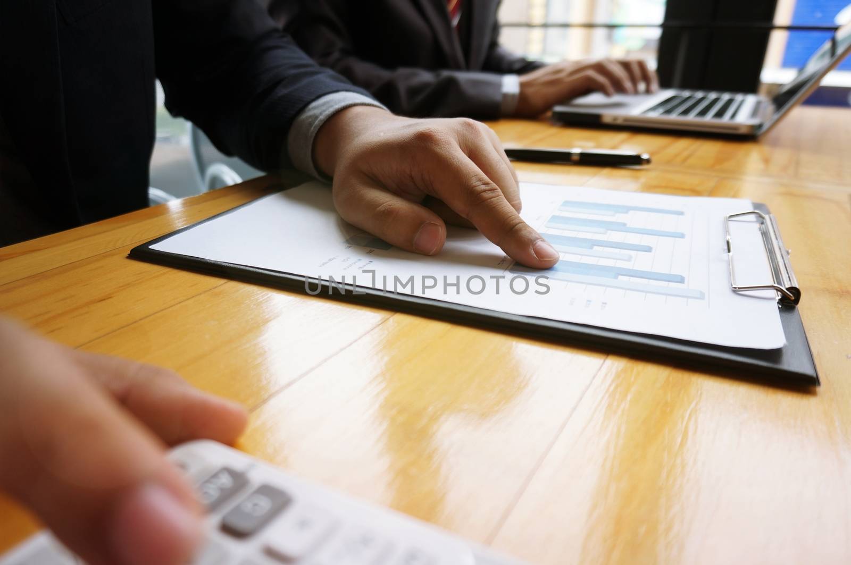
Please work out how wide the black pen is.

about 1.2 cm

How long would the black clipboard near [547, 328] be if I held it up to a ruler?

about 28.4 cm

